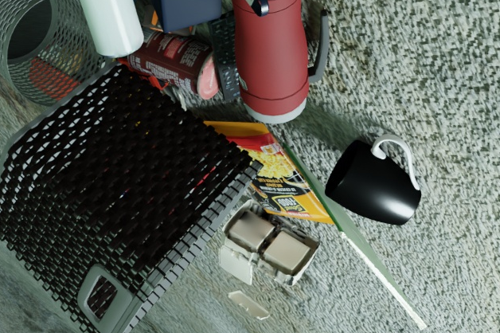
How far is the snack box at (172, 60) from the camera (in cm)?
98.7
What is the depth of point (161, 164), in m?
1.151
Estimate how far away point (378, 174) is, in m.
0.875
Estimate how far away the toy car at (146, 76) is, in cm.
108.0
